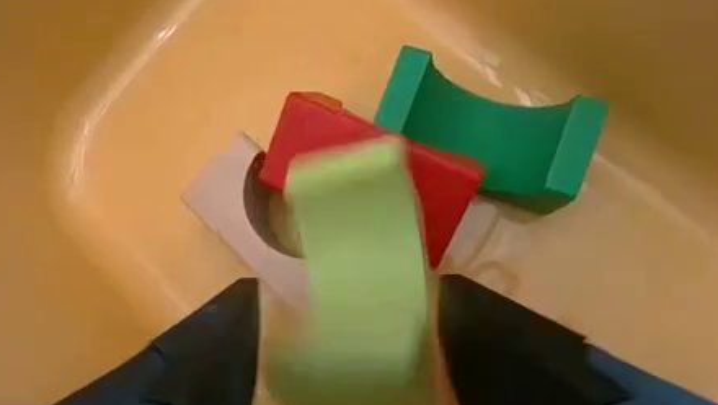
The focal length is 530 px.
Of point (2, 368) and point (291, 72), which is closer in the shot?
point (2, 368)

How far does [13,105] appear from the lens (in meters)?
0.171

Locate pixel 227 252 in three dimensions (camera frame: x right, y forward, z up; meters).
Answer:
(-0.047, 0.185, -0.018)

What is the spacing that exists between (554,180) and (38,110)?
0.572ft

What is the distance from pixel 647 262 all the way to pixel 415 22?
109mm

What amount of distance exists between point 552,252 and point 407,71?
0.074 m

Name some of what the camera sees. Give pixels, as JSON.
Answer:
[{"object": "blurred light-green block", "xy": [348, 311]}]

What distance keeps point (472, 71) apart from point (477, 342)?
0.387 ft

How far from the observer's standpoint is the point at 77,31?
0.177 meters

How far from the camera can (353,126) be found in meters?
0.146

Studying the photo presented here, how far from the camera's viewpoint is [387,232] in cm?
11.5

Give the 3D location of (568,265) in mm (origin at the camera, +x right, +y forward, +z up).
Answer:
(66, 175, -20)

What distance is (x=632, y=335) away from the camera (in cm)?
17.0

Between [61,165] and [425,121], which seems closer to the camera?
[425,121]

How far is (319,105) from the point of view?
15.0cm

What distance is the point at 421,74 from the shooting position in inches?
6.23

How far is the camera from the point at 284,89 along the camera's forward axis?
19.2 centimetres

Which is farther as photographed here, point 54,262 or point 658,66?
point 54,262
